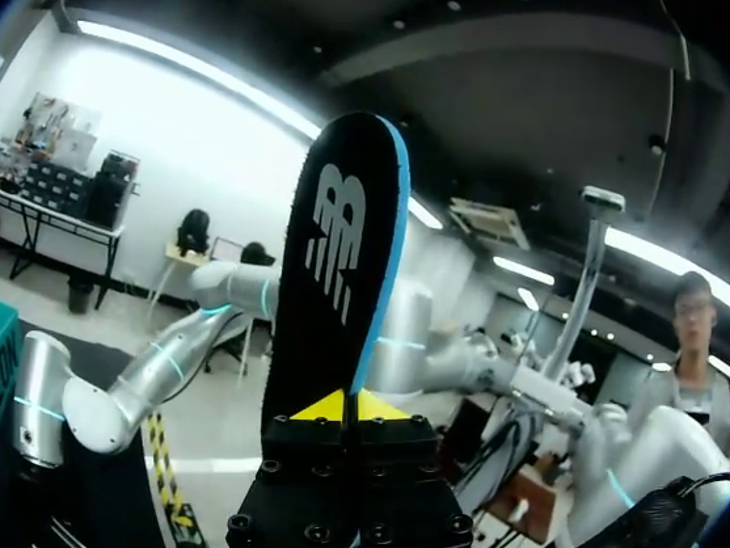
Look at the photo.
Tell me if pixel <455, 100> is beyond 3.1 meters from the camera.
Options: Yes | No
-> No
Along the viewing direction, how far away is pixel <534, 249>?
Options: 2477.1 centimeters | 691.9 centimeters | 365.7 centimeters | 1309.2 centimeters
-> 365.7 centimeters
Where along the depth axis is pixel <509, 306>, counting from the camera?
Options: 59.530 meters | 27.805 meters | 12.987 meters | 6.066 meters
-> 6.066 meters
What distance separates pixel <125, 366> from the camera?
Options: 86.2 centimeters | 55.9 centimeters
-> 55.9 centimeters
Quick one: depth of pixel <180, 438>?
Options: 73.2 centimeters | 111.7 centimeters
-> 111.7 centimeters
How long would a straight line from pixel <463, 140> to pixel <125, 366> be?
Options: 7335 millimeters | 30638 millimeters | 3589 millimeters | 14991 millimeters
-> 3589 millimeters
